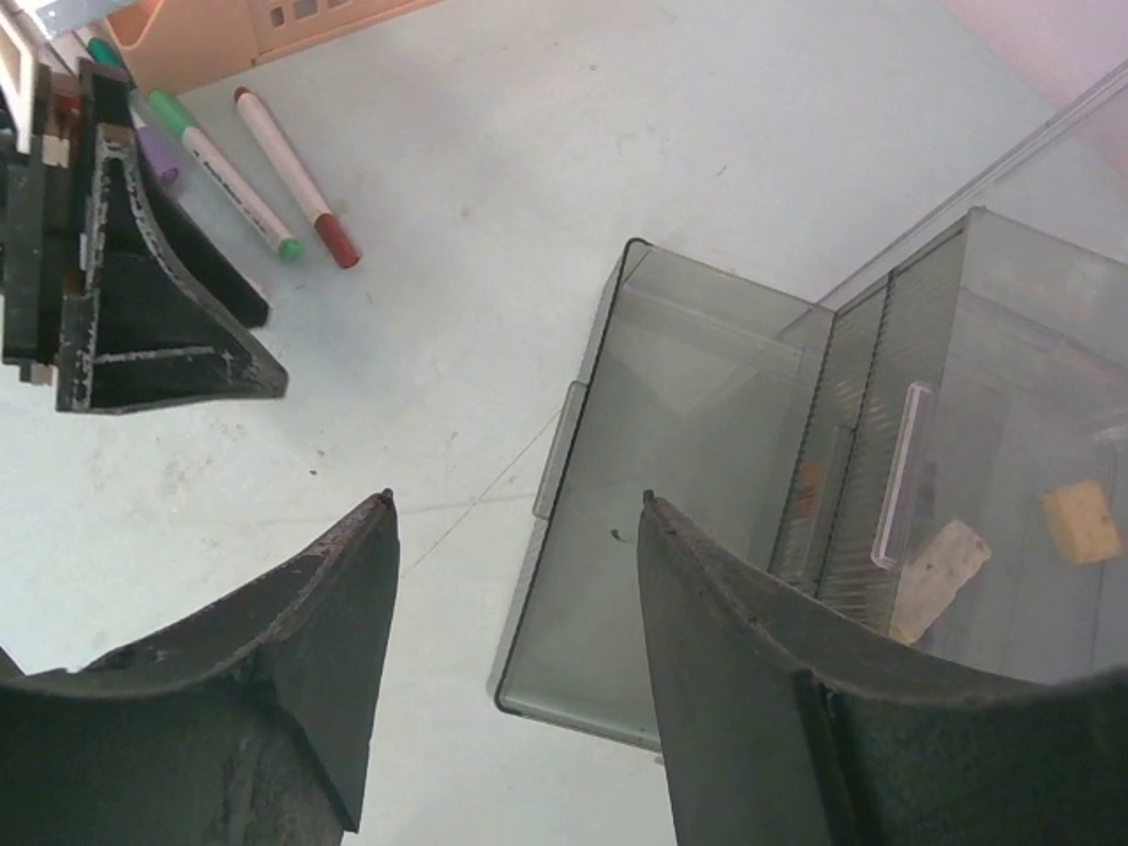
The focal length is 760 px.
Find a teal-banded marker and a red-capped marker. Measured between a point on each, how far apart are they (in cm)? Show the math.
Teal-banded marker: at (168, 106), depth ≈ 41.6 cm
Red-capped marker: at (256, 115), depth ≈ 42.3 cm
Offset across the image ≈ 4.6 cm
Depth offset = 42.3 - 41.6 = 0.7 cm
Straight-line distance = √(offset across the image² + depth offset²) = √(4.6² + 0.7²) = 4.7 cm
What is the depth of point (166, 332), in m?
0.280
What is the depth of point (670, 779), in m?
0.117
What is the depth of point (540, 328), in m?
0.428
